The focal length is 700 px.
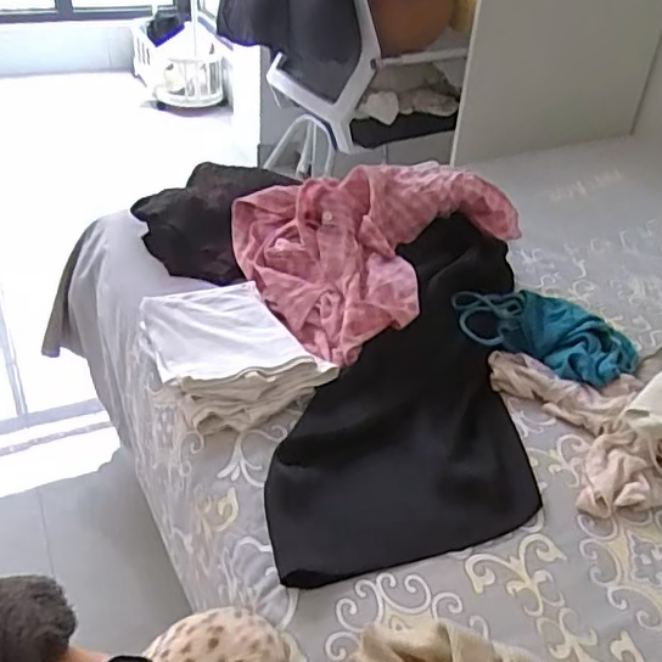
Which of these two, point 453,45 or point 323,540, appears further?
point 453,45

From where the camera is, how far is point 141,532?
1.63 metres

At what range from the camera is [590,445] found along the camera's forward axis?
32.03 inches

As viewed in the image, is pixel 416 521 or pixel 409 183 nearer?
pixel 416 521

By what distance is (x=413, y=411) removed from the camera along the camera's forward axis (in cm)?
82.7

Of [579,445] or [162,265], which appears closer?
[579,445]

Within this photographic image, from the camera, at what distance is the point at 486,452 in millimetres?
798

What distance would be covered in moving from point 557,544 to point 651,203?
0.94 meters

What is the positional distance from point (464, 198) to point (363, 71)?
0.78m

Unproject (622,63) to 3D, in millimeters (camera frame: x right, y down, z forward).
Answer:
(791, -725, 1904)

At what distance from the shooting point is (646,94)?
1931mm

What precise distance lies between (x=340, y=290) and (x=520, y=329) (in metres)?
0.26

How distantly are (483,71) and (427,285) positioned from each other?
3.406 ft

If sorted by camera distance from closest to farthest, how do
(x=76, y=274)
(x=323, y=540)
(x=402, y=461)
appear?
(x=323, y=540) < (x=402, y=461) < (x=76, y=274)

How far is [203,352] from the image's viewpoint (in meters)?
0.87

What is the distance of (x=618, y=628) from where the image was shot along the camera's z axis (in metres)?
0.64

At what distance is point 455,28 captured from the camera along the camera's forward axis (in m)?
1.71

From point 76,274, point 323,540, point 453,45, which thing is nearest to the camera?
point 323,540

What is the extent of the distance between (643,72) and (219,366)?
1.65 meters

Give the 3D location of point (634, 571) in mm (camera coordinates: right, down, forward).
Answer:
(297, 235, 685)

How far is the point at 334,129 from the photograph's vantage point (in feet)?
5.59

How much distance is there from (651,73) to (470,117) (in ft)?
1.87

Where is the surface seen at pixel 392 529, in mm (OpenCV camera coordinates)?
(60, 195, 686)
